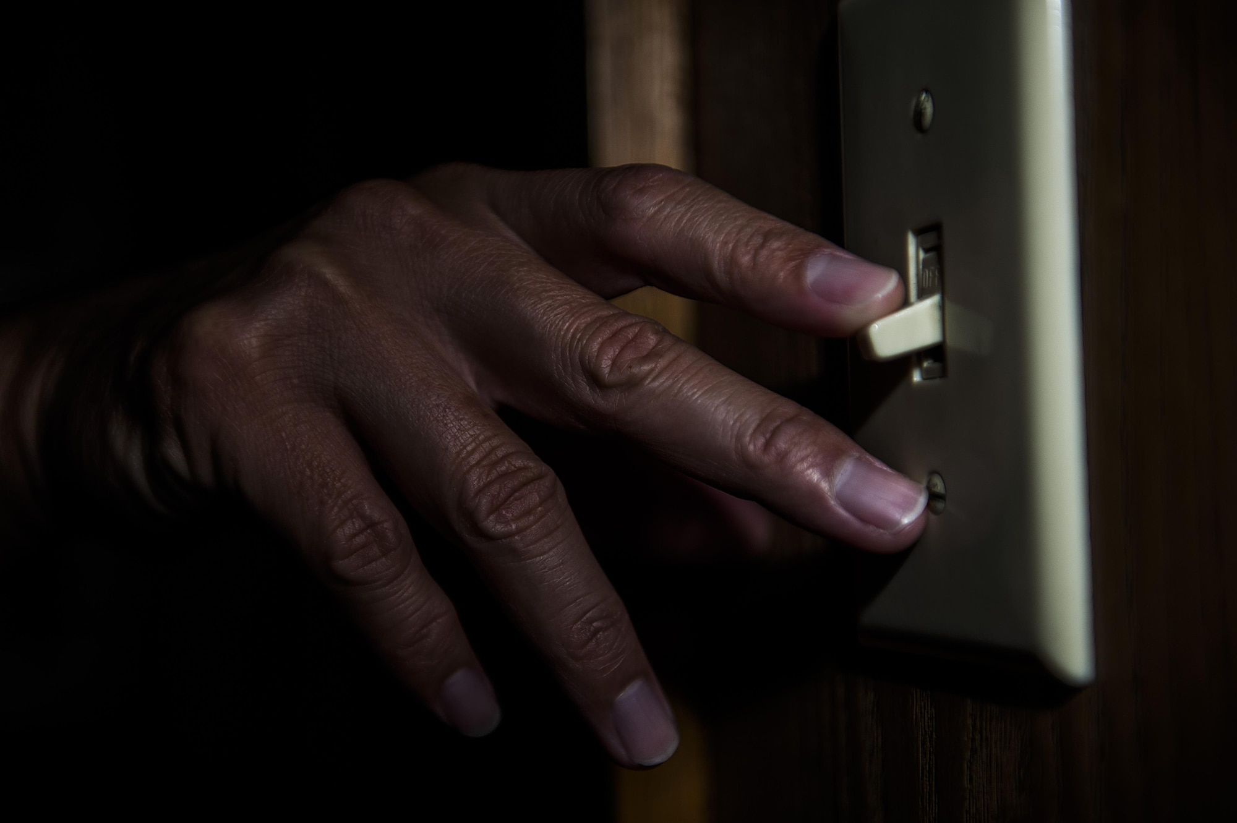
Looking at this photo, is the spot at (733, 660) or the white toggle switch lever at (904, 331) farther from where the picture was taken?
The spot at (733, 660).

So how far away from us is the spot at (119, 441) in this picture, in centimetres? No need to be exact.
21cm.

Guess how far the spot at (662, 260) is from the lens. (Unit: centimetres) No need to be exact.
17cm.

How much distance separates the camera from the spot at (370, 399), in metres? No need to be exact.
0.17m.

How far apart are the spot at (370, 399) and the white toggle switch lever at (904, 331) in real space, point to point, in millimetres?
99mm.

